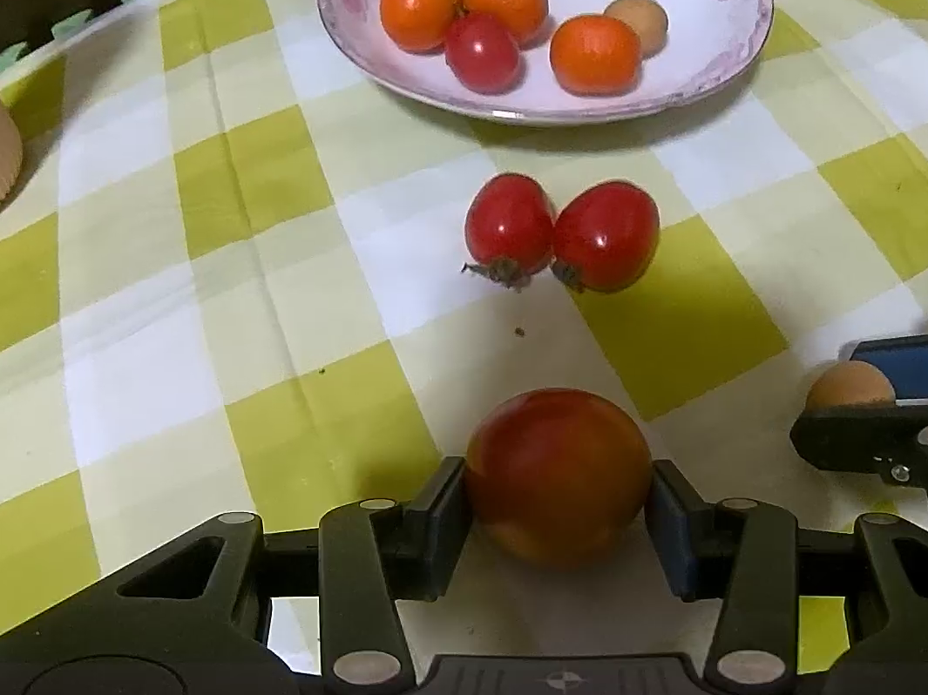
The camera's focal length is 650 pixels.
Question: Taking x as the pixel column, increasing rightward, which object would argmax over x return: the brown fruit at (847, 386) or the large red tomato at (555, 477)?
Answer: the brown fruit

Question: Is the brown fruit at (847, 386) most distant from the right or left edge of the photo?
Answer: left

